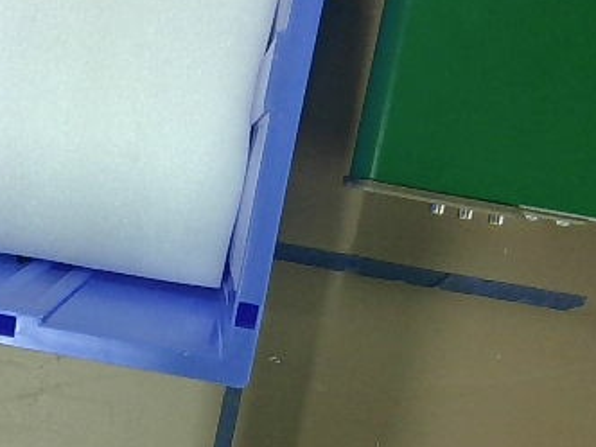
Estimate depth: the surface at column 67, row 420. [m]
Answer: I'd estimate 0.468 m.
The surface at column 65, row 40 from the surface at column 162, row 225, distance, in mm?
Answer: That's roughly 105 mm.
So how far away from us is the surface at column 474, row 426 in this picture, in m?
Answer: Approximately 0.487 m.
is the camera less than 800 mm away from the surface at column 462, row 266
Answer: yes
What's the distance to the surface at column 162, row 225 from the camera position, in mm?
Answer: I'd say 431 mm.
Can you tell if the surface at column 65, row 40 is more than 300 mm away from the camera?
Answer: yes
